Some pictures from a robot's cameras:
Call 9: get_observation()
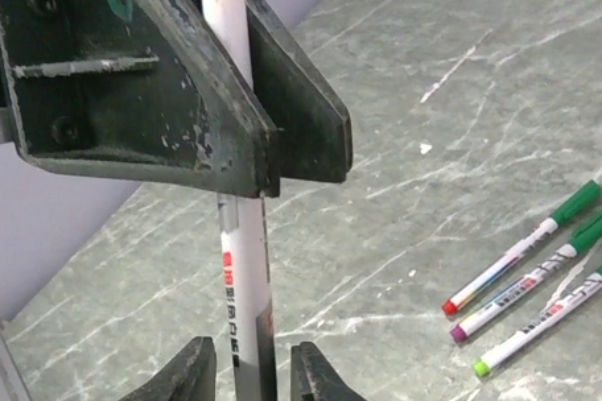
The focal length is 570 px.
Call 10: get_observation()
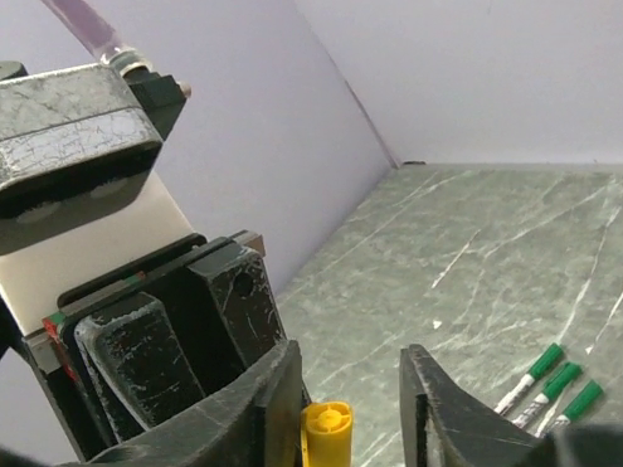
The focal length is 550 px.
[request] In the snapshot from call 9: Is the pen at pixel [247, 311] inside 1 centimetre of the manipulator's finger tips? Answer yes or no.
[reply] No.
